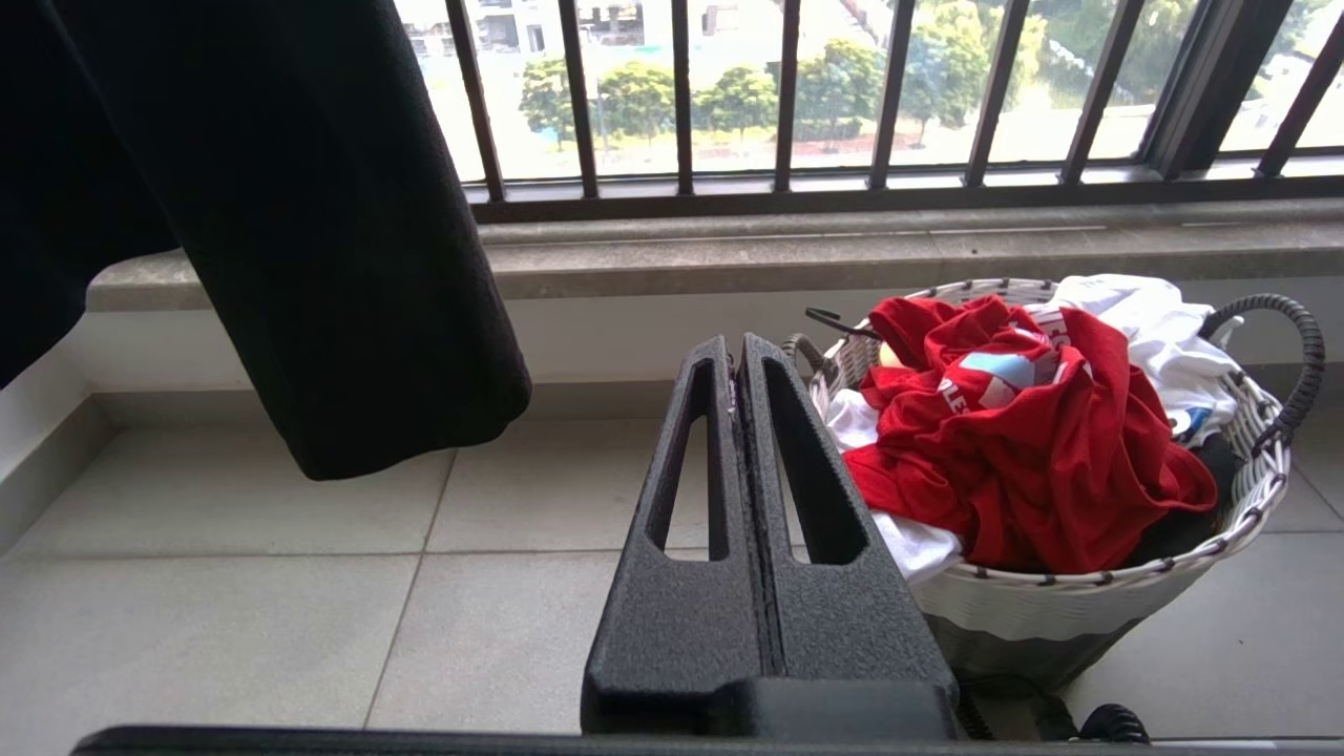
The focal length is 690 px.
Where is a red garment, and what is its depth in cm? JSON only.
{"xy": [1024, 455], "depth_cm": 46.4}
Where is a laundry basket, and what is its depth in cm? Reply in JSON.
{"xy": [1029, 628], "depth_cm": 51.7}
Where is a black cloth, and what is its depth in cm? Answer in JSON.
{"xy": [375, 348], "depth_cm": 29.1}
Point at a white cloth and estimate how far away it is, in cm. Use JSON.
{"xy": [921, 544], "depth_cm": 47.1}
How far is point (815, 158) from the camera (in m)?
0.909
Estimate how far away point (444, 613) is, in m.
0.827
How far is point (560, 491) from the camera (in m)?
0.957
